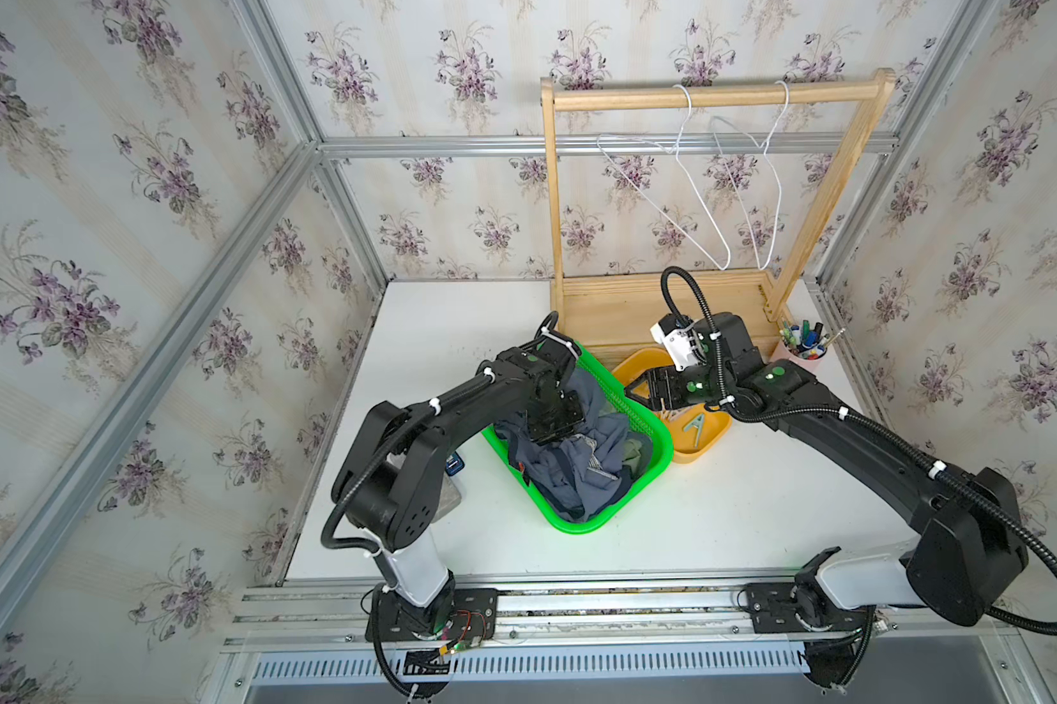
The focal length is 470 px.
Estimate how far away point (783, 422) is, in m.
0.559
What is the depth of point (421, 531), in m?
0.491
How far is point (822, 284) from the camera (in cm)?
127.2
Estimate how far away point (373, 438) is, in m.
0.477
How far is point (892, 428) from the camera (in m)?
1.022
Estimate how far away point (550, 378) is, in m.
0.671
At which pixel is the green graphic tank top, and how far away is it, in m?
(638, 446), 0.880 m
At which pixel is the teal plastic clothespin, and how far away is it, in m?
(697, 422), 0.954 m
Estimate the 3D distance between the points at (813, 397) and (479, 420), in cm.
39.6
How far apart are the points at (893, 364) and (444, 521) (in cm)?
99.5
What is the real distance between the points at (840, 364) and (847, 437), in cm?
64.3
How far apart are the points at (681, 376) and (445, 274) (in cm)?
78.6
